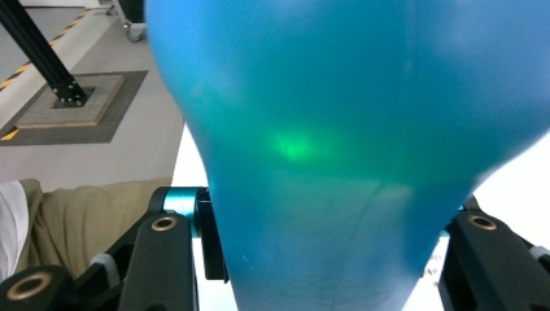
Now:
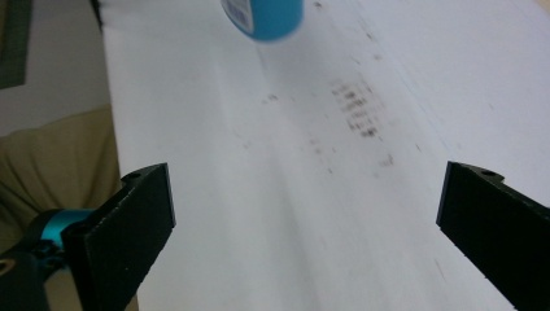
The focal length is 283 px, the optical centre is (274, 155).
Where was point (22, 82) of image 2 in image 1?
[109, 141]
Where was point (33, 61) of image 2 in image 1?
[123, 125]
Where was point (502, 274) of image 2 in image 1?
on the gripper
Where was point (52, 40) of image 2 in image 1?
[144, 112]
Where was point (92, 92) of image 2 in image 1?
[159, 159]
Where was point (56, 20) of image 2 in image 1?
[153, 97]
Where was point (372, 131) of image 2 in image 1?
hidden
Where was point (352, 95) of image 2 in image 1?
hidden
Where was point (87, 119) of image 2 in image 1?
[145, 188]
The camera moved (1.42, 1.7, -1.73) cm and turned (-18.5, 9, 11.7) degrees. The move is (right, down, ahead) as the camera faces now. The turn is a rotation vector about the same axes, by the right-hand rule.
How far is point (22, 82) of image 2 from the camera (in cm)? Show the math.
Same point in image 1: (109, 141)
Lens distortion: small
With the camera's turn undone = (109, 141) rotated by (18.5, -9, -11.7) degrees = (22, 84)
Shift in y = 84 - 82 = 2 px, too small to triangulate
Depth by eye ≈ 129.7 cm
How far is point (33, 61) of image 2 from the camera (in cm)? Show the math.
Same point in image 1: (123, 125)
Lens distortion: small
With the camera's turn undone = (123, 125) rotated by (18.5, -9, -11.7) degrees = (31, 61)
Shift in x = 31 - 33 = -2 px, too small to triangulate
Depth by eye ≈ 134.3 cm
